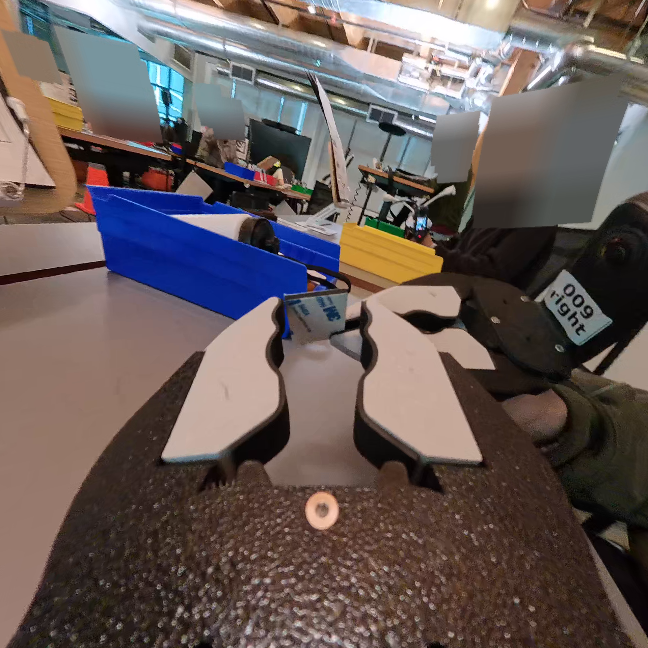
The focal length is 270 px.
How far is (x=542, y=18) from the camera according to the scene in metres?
2.438

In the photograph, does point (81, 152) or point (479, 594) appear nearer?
point (479, 594)

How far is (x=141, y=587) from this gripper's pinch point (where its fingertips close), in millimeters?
117

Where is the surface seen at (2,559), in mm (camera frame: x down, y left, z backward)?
(102, 139, -117)

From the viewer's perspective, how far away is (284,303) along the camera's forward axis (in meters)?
0.126

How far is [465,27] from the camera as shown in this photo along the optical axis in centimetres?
258.1

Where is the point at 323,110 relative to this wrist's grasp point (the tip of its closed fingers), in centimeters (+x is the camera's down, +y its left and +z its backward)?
(-77.0, 0.3, -85.1)

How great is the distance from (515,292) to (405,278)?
56.6cm

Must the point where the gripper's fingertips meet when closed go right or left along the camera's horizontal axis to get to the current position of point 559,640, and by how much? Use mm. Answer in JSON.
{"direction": "right", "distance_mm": 32}

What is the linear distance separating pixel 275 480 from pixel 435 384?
151mm

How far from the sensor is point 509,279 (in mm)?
952

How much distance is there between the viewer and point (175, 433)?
0.066m

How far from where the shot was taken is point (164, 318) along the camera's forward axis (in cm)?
30.8

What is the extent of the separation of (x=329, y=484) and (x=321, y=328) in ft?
0.393

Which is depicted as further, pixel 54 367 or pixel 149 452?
pixel 54 367

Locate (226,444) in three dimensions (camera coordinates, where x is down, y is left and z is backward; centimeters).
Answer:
(2.8, 2.3, -6.4)

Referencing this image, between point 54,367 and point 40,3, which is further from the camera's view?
point 40,3

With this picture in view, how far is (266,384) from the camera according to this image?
7.9cm

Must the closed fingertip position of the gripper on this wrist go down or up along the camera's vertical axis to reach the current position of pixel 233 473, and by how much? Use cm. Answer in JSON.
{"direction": "down", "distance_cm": 4.6}

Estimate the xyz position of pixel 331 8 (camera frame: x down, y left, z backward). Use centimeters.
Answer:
(-338.2, -8.5, -291.2)

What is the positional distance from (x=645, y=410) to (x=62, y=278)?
587 millimetres

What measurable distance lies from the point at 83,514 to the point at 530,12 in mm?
4191

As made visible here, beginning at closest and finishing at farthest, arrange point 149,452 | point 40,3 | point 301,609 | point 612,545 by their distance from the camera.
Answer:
point 301,609 → point 149,452 → point 612,545 → point 40,3

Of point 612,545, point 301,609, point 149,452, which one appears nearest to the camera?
point 301,609

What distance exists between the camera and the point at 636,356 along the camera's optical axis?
2.502m

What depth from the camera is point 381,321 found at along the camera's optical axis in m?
0.108

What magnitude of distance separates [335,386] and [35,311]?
298 mm
